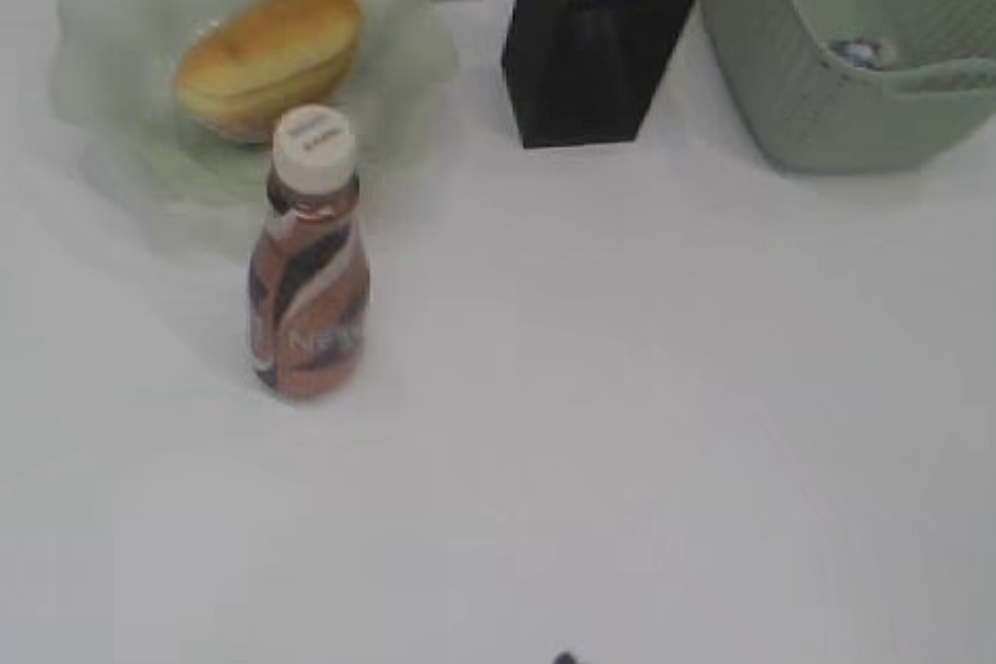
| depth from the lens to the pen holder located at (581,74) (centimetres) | 57.1 |
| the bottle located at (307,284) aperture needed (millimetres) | 50 |
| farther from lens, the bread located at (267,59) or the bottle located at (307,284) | bread |
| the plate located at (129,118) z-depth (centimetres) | 58.1 |
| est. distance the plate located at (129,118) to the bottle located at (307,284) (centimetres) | 20.6 |
